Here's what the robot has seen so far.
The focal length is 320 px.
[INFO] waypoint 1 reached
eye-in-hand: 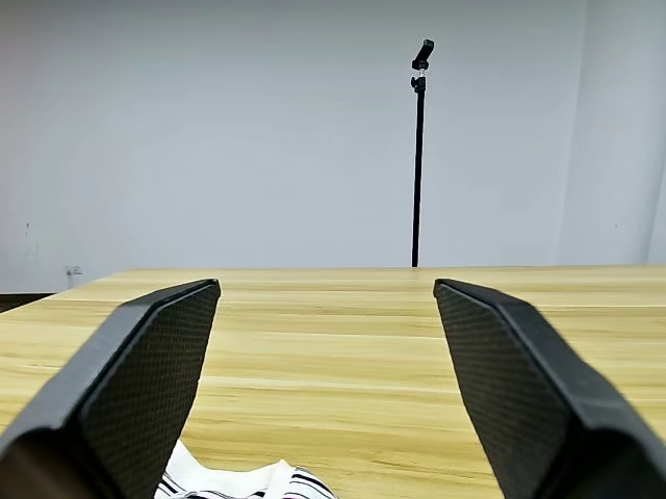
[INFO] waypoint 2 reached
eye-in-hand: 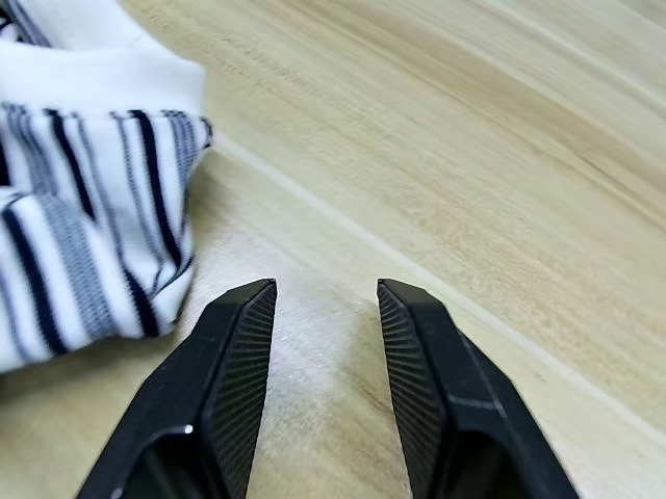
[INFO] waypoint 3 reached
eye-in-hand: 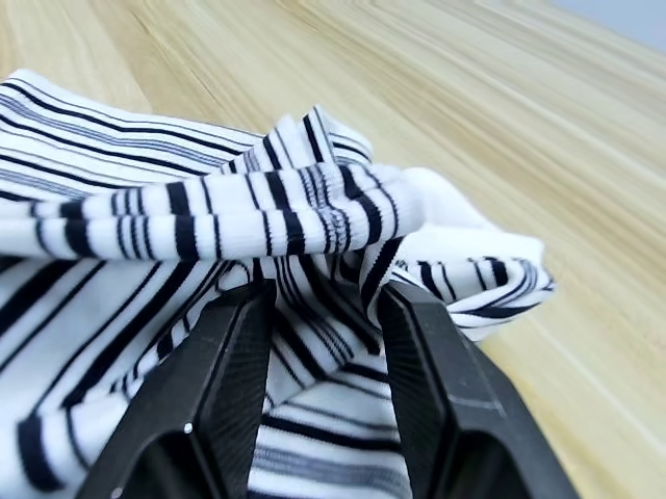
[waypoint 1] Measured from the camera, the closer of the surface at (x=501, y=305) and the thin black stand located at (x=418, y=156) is the surface at (x=501, y=305).
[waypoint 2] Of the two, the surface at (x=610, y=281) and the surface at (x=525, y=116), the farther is the surface at (x=525, y=116).
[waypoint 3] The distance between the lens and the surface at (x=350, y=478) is 3.3 inches.
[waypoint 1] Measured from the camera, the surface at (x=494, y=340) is 2.8 inches away.
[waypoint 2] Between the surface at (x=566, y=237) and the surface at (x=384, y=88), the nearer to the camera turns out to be the surface at (x=566, y=237).
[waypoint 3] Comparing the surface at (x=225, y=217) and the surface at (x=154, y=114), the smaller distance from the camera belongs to the surface at (x=225, y=217).
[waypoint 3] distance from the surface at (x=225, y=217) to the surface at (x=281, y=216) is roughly 0.5 inches
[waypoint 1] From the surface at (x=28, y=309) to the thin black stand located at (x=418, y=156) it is 41.7 inches.
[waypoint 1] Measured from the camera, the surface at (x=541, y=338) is 2.4 inches away.
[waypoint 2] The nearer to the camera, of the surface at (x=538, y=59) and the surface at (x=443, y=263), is the surface at (x=443, y=263).
